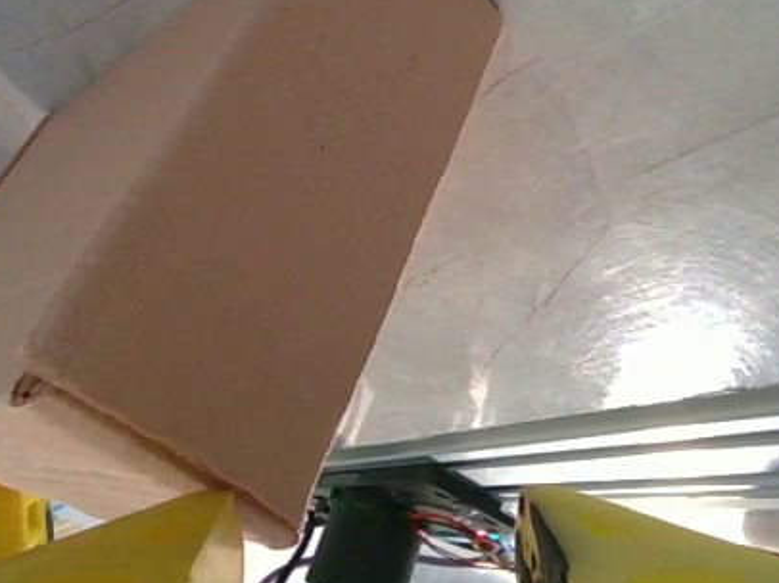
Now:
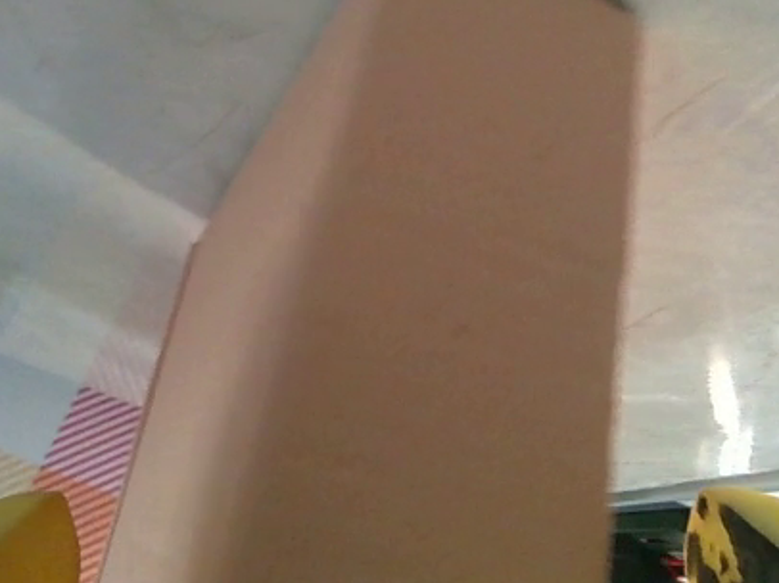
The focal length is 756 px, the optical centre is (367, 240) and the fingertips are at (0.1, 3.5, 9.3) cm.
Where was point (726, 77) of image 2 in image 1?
[544, 56]
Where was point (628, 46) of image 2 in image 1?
[481, 17]
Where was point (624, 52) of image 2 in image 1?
[478, 20]
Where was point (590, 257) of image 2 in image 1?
[432, 155]
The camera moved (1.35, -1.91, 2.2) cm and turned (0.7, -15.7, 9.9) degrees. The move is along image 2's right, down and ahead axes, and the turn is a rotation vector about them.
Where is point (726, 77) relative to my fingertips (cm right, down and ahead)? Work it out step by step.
Same point in image 1: (544, 56)
Lens distortion: small
Without the rotation = (544, 56) rotated by (-0.7, 15.7, -9.9) degrees = (743, -2)
Shift in y = -2 − 77 = -79 px
Pixels from centre = -2 − 240 = -242 px
Depth = (focal length × move down − pixels from centre × move ahead) / shift = (756 × (-1.91) − (-242) × 2.2) / (-79) = (-1443.96 − (-532.4)) / (-79) = -911.56 / (-79) = 11.5 cm
Right of the camera = (x − centre x) × depth / focal length = (726 − 367) × 11.5 / 756 = 5.5 cm
Down from the camera = (y − centre y) × depth / focal length = (77 − 240) × 11.5 / 756 = -2.5 cm
From the fingertips = (right, down, depth) − fingertips = (5.5, -2.5, 11.5) − (0.1, 3.5, 9.3) = (5.4, -6.0, 2.2) cm
Would the fingertips close on that exact spot? no
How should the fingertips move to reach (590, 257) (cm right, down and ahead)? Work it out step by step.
Same point in image 1: (432, 155)
Lens distortion: small
Without the rotation = (432, 155) rotated by (-0.7, 15.7, -9.9) degrees = (634, 130)
Shift in y = 130 − 257 = -127 px
Pixels from centre = 130 − 240 = -110 px
Depth = (focal length × move down − pixels from centre × move ahead) / shift = (756 × (-1.91) − (-110) × 2.2) / (-127) = (-1443.96 − (-242)) / (-127) = -1201.96 / (-127) = 9.5 cm
Right of the camera = (x − centre x) × depth / focal length = (590 − 367) × 9.5 / 756 = 2.8 cm
Down from the camera = (y − centre y) × depth / focal length = (257 − 240) × 9.5 / 756 = 0.2 cm
From the fingertips = (right, down, depth) − fingertips = (2.8, 0.2, 9.5) − (0.1, 3.5, 9.3) = (2.7, -3.3, 0.2) cm
Would the fingertips close on that exact spot? no
